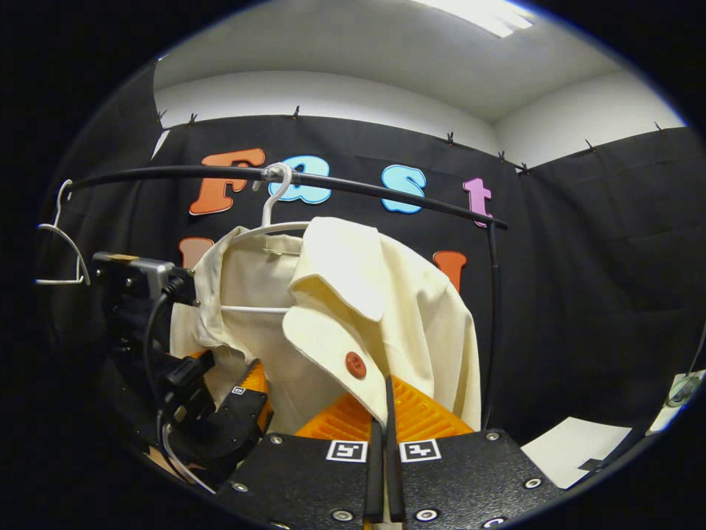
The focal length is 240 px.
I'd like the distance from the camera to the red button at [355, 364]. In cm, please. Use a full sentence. In this image, the depth of the red button at [355, 364] is roughly 11 centimetres.
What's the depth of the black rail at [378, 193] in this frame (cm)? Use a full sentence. The camera sees the black rail at [378, 193] at a depth of 33 centimetres.
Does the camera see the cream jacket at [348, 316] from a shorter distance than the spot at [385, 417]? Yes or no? No
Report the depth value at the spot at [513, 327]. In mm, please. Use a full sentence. The spot at [513, 327] has a depth from the camera of 948 millimetres.
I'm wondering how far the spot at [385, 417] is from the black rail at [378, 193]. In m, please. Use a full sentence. In the real scene, the black rail at [378, 193] and the spot at [385, 417] are separated by 0.32 metres, point to point.
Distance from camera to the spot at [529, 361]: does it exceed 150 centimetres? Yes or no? No
